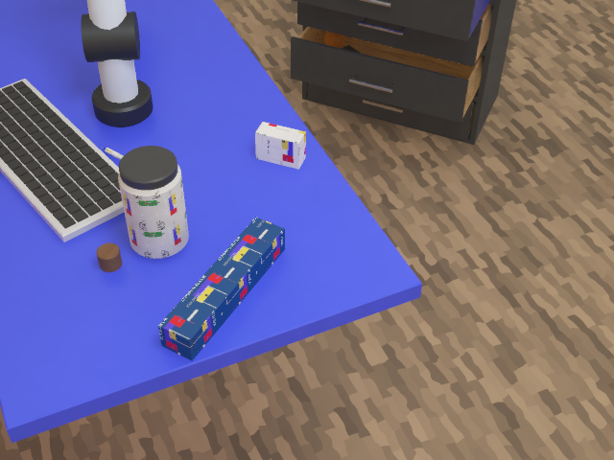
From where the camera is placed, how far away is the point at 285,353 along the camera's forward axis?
2124 mm

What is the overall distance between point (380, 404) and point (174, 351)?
3.550 feet

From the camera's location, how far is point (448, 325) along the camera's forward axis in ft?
7.184

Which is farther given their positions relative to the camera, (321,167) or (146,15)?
(146,15)

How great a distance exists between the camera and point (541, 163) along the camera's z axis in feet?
8.664

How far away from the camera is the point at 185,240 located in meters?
1.137

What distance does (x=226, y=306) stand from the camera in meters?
1.045

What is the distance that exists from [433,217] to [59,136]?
1.392 metres

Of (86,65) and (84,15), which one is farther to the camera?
(86,65)

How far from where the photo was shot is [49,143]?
4.174ft

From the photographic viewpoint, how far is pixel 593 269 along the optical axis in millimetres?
2330

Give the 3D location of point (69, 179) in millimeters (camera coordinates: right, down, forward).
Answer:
(-331, -70, 1215)

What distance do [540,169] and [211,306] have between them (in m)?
1.814

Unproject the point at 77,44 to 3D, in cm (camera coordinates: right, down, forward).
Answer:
(-39.3, -31.7, 148.8)

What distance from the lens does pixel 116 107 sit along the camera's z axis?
130.4cm

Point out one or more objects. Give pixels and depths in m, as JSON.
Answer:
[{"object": "box", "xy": [222, 288], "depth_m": 1.043}]

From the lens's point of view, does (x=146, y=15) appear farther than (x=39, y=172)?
Yes

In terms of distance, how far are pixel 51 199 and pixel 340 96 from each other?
5.573 feet
